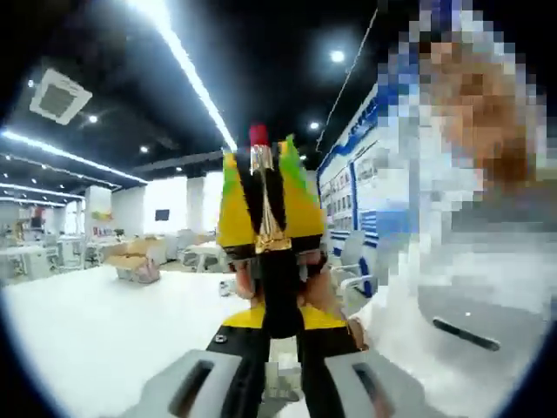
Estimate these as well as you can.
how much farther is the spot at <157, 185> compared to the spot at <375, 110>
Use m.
Around 2.90m.
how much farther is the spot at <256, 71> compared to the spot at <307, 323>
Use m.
Around 1.74m.
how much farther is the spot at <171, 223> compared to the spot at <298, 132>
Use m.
Around 0.98m.
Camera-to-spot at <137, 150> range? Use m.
Around 3.02m.
